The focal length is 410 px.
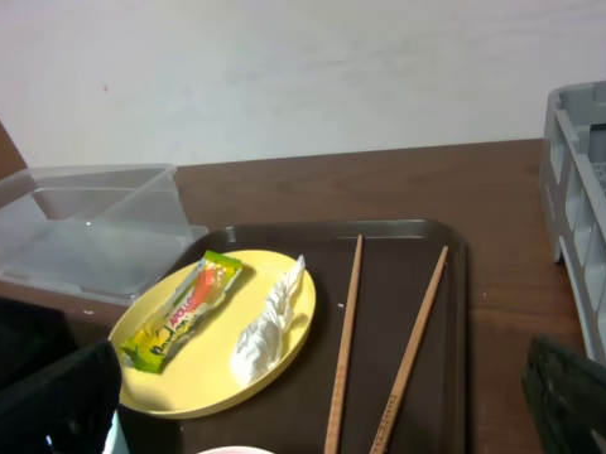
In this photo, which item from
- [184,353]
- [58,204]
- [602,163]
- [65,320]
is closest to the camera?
[184,353]

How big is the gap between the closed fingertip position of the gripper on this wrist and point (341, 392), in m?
0.20

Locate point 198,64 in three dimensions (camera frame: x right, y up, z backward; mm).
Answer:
(-166, 260, -657)

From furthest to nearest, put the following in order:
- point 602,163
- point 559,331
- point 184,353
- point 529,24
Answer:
point 529,24 → point 602,163 → point 184,353 → point 559,331

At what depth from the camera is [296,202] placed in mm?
545

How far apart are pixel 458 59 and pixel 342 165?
8.21 inches

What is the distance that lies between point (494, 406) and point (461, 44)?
43.8 centimetres

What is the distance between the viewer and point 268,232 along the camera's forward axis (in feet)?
1.56

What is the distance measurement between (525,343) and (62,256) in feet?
1.48

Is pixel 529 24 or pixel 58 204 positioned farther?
pixel 58 204

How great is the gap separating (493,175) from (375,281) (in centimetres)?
22.5

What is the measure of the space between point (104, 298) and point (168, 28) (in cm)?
43.5

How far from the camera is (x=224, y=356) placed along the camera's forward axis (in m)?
0.33

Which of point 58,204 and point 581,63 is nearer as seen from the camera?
point 581,63

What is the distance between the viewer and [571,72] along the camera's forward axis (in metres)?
0.48

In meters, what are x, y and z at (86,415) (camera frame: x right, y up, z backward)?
(-0.045, -0.039, -0.085)

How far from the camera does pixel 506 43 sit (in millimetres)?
490

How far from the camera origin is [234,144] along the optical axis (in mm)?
712

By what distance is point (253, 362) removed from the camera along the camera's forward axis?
29.0 cm

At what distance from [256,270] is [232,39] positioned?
0.39m

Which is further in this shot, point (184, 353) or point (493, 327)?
point (184, 353)

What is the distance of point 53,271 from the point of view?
490mm

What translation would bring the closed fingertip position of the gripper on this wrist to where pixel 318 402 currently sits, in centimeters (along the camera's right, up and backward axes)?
(0.9, -8.4, -18.1)

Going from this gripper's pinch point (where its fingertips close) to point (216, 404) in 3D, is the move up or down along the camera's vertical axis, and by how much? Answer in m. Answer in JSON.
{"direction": "down", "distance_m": 0.086}

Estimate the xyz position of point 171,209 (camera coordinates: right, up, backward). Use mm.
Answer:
(-149, 19, -468)

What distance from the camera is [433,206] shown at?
45.4cm

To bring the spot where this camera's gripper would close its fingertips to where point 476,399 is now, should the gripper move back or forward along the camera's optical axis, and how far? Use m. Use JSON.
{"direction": "forward", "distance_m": 0.158}
